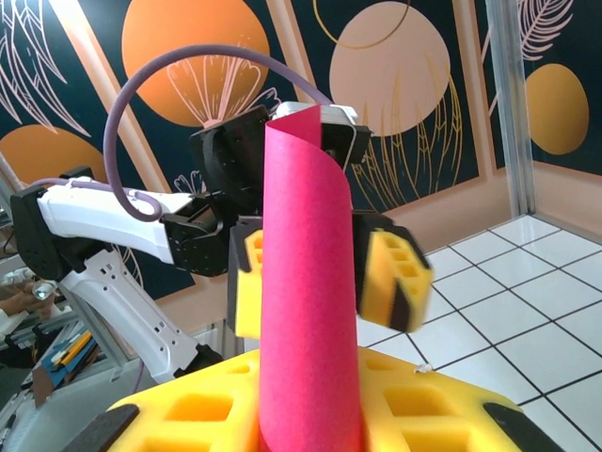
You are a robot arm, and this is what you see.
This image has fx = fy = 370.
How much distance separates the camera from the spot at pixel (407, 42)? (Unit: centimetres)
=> Close to 73.7 cm.
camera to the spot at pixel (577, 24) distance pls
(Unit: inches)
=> It's about 24.3 in away.
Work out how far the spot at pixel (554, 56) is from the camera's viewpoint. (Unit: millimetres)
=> Around 677 mm.
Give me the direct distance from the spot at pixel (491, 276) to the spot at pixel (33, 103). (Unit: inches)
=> 35.9 in
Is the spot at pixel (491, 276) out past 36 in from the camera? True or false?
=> False
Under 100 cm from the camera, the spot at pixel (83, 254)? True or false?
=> True
